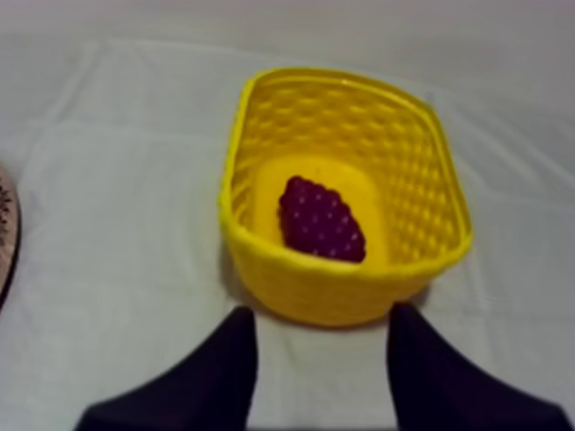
The yellow basket at (338, 289) and pixel (520, 365) are 0.205 m apart.
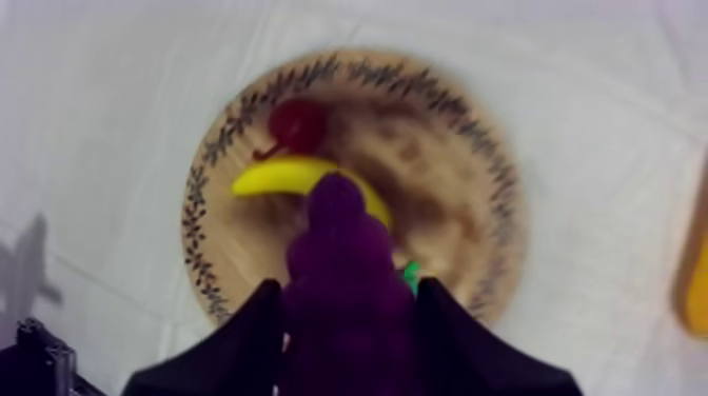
The banana at (277, 176) and the small red fruit at (298, 124) are 0.045 m apart.
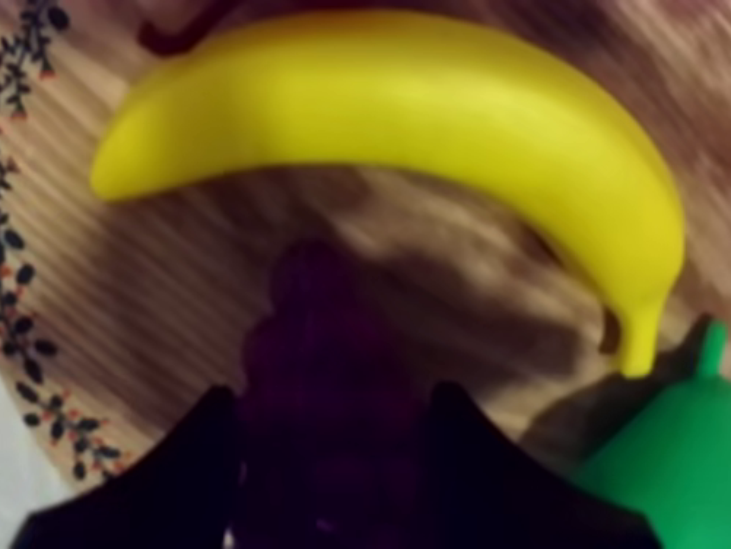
The grapes at (324, 365) and the board at (40, 263) are 0.087 m apart.
